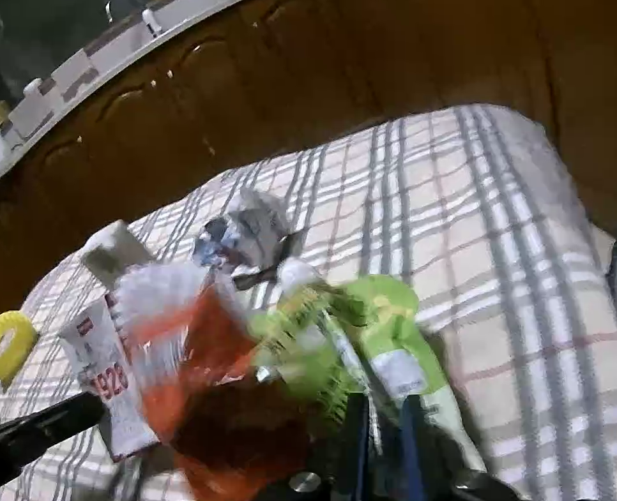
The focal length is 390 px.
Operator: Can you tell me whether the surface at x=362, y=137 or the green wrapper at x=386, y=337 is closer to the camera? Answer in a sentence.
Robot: The nearer to the camera, of the surface at x=362, y=137 and the green wrapper at x=386, y=337, is the green wrapper at x=386, y=337.
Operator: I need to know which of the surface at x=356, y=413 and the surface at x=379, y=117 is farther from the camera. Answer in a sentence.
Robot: Depth comparison of the surface at x=356, y=413 and the surface at x=379, y=117: the farther is the surface at x=379, y=117.
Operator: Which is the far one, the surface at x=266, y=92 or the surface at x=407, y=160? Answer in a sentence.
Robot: Comparing how far the surface at x=266, y=92 and the surface at x=407, y=160 are from the camera, the farther is the surface at x=266, y=92.
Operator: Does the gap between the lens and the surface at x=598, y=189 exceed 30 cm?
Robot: Yes
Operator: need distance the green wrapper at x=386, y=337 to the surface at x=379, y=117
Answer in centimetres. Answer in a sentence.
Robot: The straight-line distance between the green wrapper at x=386, y=337 and the surface at x=379, y=117 is 148.8 cm.
